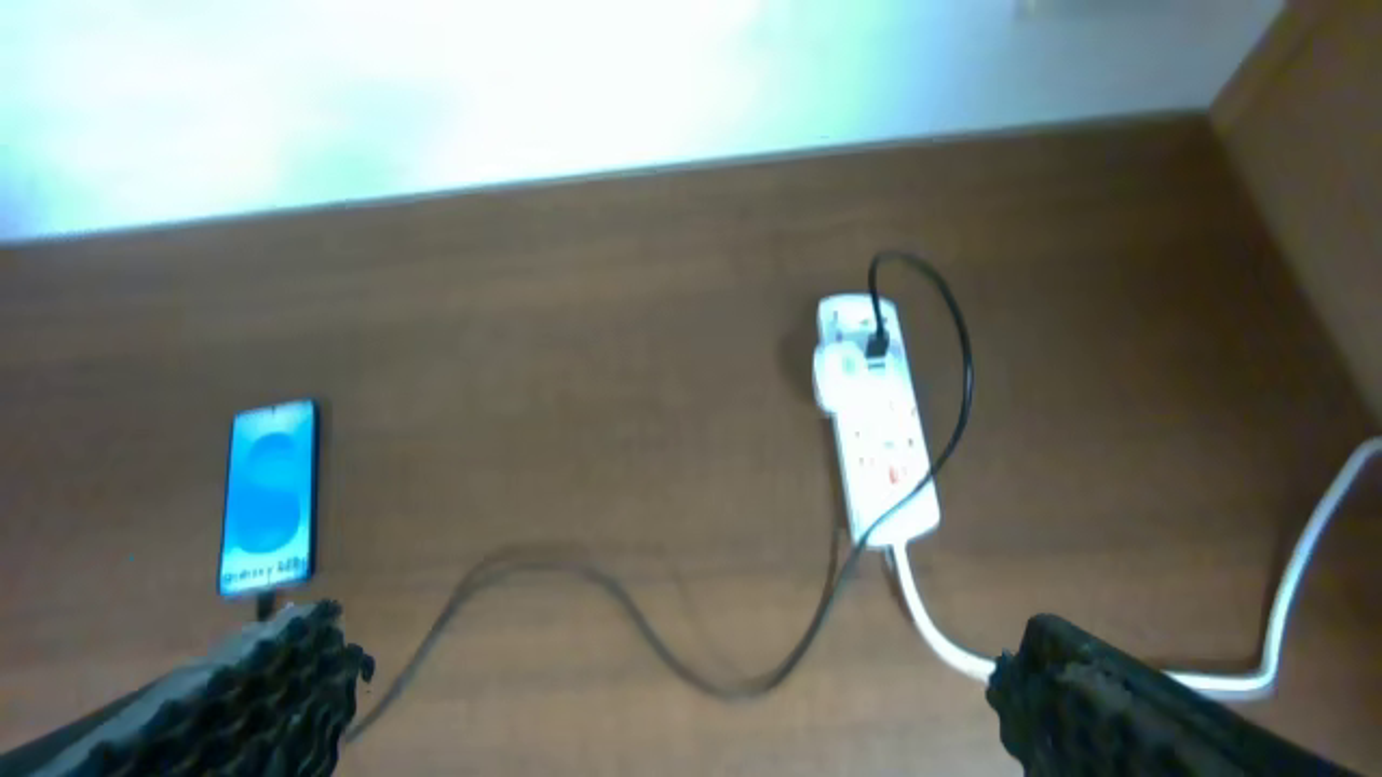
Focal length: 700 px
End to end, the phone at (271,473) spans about 0.160m.
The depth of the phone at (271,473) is 0.583m.
